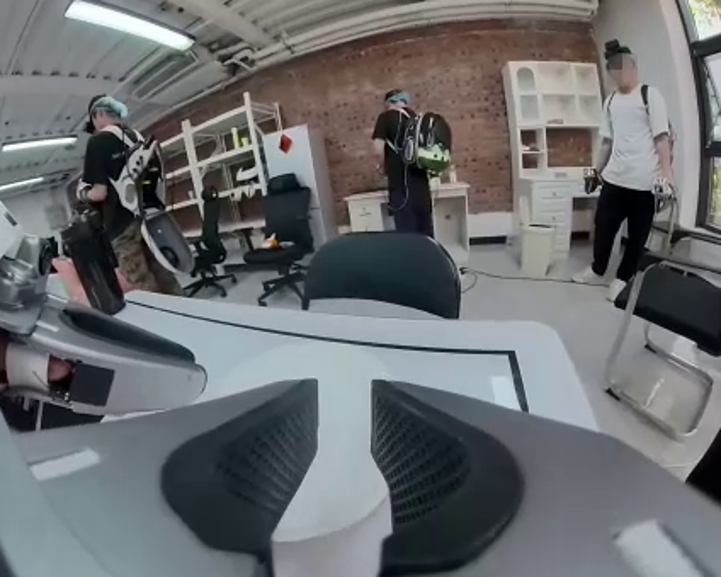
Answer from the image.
Q: For the point at (291, 240) and the point at (546, 348), how much farther from the camera is the first?
[A] 2.09 m
[B] 1.35 m
[C] 3.24 m
A: A
Q: What's the z-distance of the point at (551, 138) from the camera?
[A] 2.10 m
[B] 2.99 m
A: A
Q: What's the camera depth reading for the point at (442, 87)?
[A] 2.18 m
[B] 1.24 m
[C] 0.71 m
[D] 0.40 m
A: A
Q: How far back from the lens is the point at (278, 75)?
[A] 2.41 m
[B] 4.73 m
[C] 1.23 m
A: A
Q: Please determine whether the point at (187, 188) is closer to the camera than the point at (245, 74).
[A] Yes
[B] No
A: B
